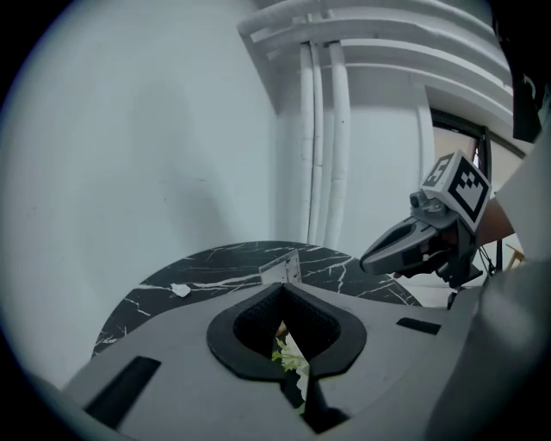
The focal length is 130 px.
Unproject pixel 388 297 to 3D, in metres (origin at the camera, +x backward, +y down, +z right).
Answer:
(-0.249, 0.203, 0.292)

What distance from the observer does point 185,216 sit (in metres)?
0.427

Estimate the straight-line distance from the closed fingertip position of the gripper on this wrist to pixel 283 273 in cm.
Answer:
11.9

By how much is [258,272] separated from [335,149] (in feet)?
2.176

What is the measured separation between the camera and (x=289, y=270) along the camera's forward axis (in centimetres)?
23.2

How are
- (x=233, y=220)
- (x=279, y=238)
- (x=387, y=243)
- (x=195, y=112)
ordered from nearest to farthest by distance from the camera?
(x=387, y=243)
(x=195, y=112)
(x=233, y=220)
(x=279, y=238)

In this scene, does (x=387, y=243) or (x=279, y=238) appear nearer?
(x=387, y=243)

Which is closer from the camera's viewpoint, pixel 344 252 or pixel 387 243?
pixel 387 243

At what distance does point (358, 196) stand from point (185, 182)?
0.921 metres

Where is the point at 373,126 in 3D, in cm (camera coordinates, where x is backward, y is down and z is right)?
(-59.7, -59.2, 60.0)

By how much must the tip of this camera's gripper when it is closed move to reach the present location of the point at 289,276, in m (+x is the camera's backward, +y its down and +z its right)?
(-0.122, 0.051, 0.015)

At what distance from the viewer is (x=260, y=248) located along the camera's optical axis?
53.8 cm

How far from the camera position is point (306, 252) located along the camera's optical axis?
1.648 feet

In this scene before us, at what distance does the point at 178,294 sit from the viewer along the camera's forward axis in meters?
0.262

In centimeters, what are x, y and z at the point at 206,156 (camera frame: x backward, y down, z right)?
(-46.0, -26.1, -28.9)

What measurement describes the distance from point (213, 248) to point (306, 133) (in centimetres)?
73.3

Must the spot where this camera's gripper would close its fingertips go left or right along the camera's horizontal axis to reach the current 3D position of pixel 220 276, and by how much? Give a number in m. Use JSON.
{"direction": "left", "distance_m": 0.178}

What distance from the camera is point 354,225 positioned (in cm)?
80.2

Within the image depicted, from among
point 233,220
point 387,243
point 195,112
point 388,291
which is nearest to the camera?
point 387,243

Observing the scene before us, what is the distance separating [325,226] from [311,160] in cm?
37.9

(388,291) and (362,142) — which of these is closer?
(388,291)

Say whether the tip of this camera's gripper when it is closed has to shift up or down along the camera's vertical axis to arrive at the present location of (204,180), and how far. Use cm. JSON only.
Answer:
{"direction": "up", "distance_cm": 21.6}

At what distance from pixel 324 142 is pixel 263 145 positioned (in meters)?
0.374

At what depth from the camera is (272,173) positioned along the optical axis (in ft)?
2.975

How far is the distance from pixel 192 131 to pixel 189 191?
0.233 metres

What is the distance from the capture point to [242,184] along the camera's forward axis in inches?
26.14

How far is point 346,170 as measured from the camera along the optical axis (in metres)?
0.601
